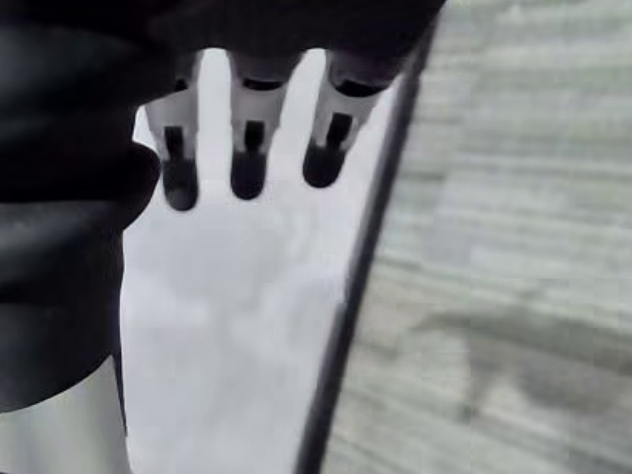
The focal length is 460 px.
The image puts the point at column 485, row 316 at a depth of 20.8 inches.
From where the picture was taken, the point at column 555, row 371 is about 19.3 inches away.
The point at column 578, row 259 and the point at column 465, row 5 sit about 12.5 inches from each other.
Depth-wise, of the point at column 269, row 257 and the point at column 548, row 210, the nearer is the point at column 269, row 257.
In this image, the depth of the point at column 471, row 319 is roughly 21.1 inches.
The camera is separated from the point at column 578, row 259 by 19.6 inches.
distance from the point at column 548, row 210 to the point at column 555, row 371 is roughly 6.5 inches
